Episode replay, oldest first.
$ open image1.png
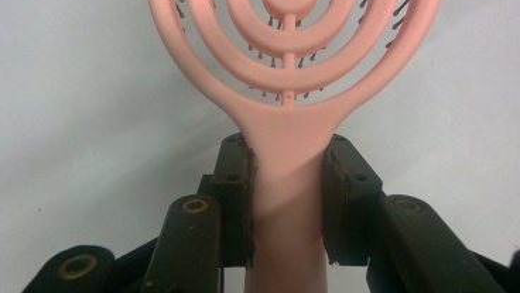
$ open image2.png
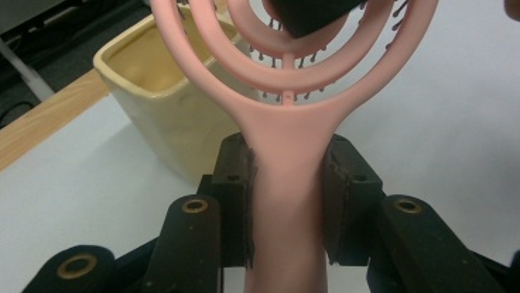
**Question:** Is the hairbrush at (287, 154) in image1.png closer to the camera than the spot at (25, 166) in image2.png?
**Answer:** yes

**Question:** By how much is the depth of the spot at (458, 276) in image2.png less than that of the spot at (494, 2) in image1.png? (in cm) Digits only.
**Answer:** 13.2

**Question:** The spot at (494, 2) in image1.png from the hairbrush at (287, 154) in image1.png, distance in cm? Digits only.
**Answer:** 18.3

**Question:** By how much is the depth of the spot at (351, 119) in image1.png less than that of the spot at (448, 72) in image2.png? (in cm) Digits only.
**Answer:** 13.2

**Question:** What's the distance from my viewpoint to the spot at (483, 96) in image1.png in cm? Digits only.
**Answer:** 17.2

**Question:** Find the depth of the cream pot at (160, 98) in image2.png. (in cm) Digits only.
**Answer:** 16.9

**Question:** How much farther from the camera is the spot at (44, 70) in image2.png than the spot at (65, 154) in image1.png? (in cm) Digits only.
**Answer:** 135.7

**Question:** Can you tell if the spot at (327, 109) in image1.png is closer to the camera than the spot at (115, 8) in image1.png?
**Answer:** yes

